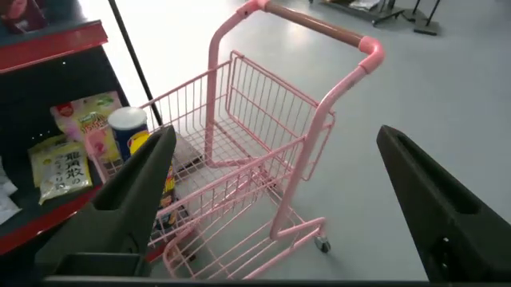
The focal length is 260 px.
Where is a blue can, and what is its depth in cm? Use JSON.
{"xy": [128, 118], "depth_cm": 47.9}
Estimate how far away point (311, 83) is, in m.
1.944
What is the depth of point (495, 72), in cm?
204.3
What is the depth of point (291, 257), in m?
1.094
